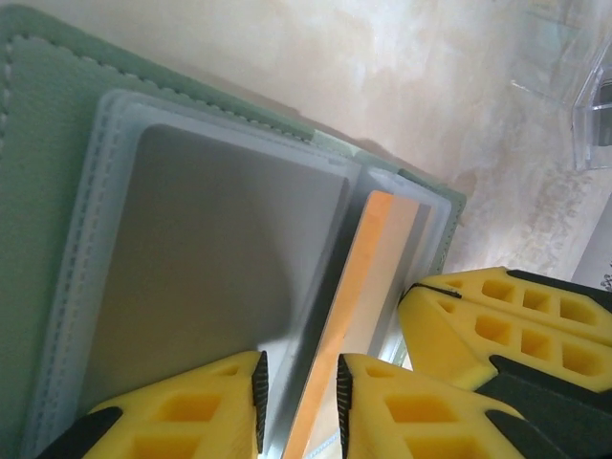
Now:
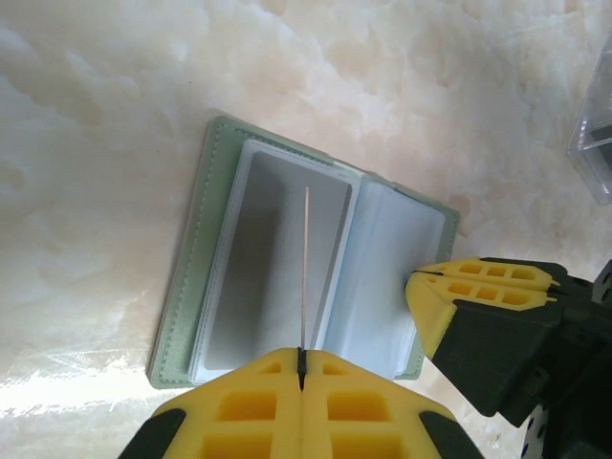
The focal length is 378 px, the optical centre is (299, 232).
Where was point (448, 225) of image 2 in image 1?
[452, 215]
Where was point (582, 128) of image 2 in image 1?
[596, 81]
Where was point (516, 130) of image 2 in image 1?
[542, 79]
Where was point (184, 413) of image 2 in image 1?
on the gripper
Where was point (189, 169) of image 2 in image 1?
out of view
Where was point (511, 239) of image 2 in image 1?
[501, 219]
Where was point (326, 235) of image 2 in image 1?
[293, 269]
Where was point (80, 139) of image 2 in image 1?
out of view
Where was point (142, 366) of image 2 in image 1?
out of view
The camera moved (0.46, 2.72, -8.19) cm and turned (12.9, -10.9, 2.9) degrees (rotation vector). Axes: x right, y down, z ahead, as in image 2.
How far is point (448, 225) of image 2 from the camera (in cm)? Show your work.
Same point in image 1: (452, 215)
Lens distortion: small
Corrected for the turn = (452, 215) rotated by (-12.9, 10.9, -2.9) degrees = (548, 293)
Parallax in x = 548 - 448 = 100 px
Pixels from centre = 548 - 299 = 249 px
Depth = (focal length * move right - pixels from centre * move ahead) / parallax = (378 * 0.46 - 249 * (-8.19)) / 100 = (173.88 - (-2039.31)) / 100 = 2213.19 / 100 = 22.1 cm
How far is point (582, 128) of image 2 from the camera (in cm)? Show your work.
Same point in image 1: (596, 81)
Lens distortion: small
Corrected for the turn = (596, 81) rotated by (-12.9, 10.9, -2.9) degrees = (697, 137)
Parallax in x = 697 - 582 = 115 px
Pixels from centre = 697 - 299 = 398 px
Depth = (focal length * move right - pixels from centre * move ahead) / parallax = (378 * 0.46 - 398 * (-8.19)) / 115 = (173.88 - (-3259.62)) / 115 = 3433.5 / 115 = 29.9 cm
